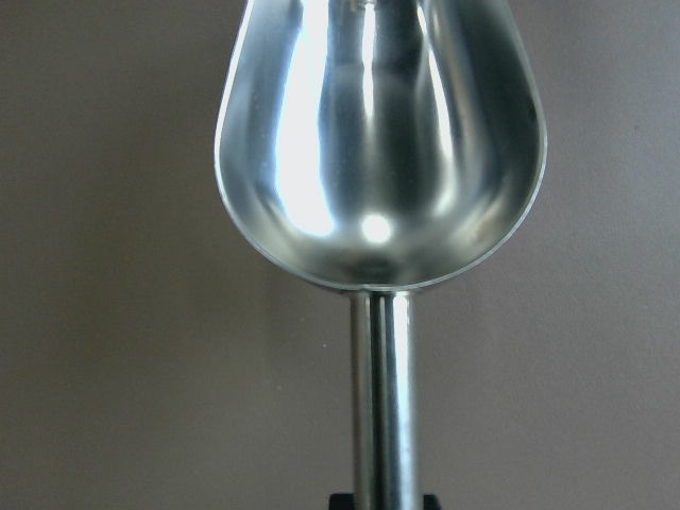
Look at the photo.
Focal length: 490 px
The distance from the camera to the spot at (493, 438) is 22.1 centimetres.
The distance from the camera to the spot at (259, 198) is 13.6 centimetres.
The distance from the camera to the spot at (126, 175) is 23.2 centimetres.
The distance from the camera to the spot at (240, 465) is 22.4 centimetres.
The distance from the camera to the spot at (66, 474) is 22.6 centimetres.
The distance from the camera to the spot at (621, 244) is 22.4 centimetres.
